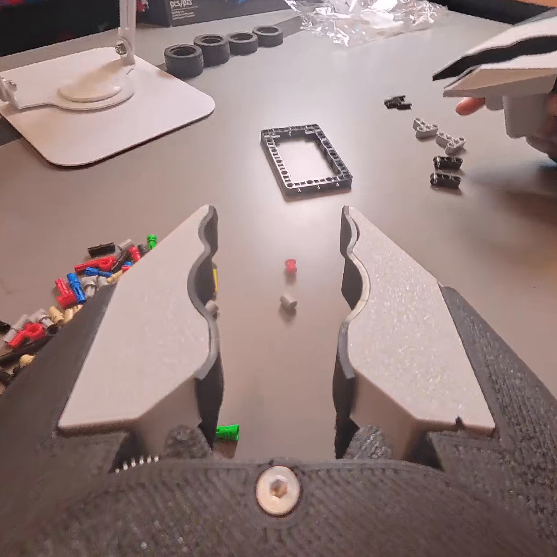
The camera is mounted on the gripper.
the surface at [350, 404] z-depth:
7.7 centimeters
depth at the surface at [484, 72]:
22.7 centimeters
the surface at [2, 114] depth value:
32.9 centimeters
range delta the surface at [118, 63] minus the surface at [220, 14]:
-12.3 centimeters
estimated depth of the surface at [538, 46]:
24.0 centimeters
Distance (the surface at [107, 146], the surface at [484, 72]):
29.8 centimeters
